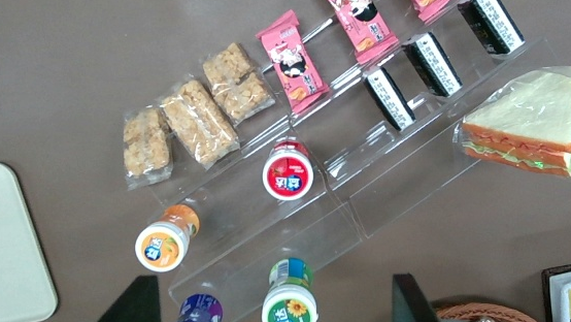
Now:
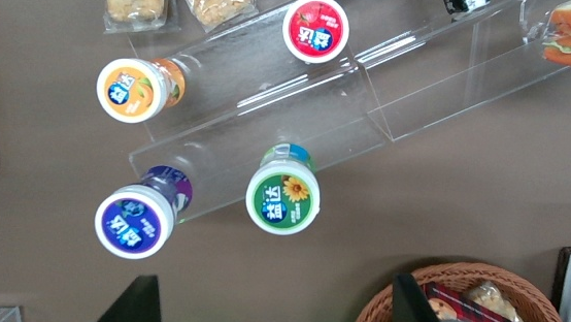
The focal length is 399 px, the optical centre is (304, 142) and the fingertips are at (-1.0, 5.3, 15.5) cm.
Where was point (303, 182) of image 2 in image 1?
[301, 301]
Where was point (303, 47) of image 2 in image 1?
[281, 191]
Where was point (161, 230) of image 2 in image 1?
out of view
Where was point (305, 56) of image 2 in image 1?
[284, 196]
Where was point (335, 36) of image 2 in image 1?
[303, 178]
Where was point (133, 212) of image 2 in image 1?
out of view
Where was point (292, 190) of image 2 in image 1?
[294, 309]
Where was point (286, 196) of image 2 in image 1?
[290, 314]
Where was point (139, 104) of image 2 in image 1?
[169, 257]
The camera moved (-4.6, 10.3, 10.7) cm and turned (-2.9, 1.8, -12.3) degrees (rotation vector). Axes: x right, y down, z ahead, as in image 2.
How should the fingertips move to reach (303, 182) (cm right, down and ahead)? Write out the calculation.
Same point in image 1: (301, 301)
Lens distortion: small
With the camera's turn undone = (301, 301) rotated by (2.9, -1.8, 12.3) degrees = (258, 273)
Disparity in y = 273 - 182 = 91 px
Pixels from centre = 273 - 142 = 131 px
Depth = (focal length * move down - pixels from centre * move ahead) / disparity = (399 * 10.3 - 131 * 10.7) / 91 = (4109.7 - 1401.7) / 91 = 2708 / 91 = 29.8 cm
Right of the camera = (x - centre x) * depth / focal length = (303 - 304) * 29.8 / 399 = -0.1 cm
Down from the camera = (y - centre y) * depth / focal length = (182 - 142) * 29.8 / 399 = 3.0 cm
From the fingertips = (right, down, depth) - fingertips = (-0.1, 3.0, 29.8) - (-1.0, 5.3, 15.5) = (0.9, -2.3, 14.3) cm
Would closing now pinch that exact spot? no
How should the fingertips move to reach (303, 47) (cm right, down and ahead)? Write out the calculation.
Same point in image 1: (281, 191)
Lens distortion: small
With the camera's turn undone = (281, 191) rotated by (2.9, -1.8, 12.3) degrees = (261, 164)
Disparity in y = 164 - 47 = 117 px
Pixels from centre = 164 - 142 = 22 px
Depth = (focal length * move down - pixels from centre * move ahead) / disparity = (399 * 10.3 - 22 * 10.7) / 117 = (4109.7 - 235.4) / 117 = 3874.3 / 117 = 33.1 cm
Right of the camera = (x - centre x) * depth / focal length = (303 - 304) * 33.1 / 399 = -0.1 cm
Down from the camera = (y - centre y) * depth / focal length = (47 - 142) * 33.1 / 399 = -7.9 cm
From the fingertips = (right, down, depth) - fingertips = (-0.1, -7.9, 33.1) - (-1.0, 5.3, 15.5) = (0.9, -13.2, 17.6) cm
Would closing now pinch that exact spot? no
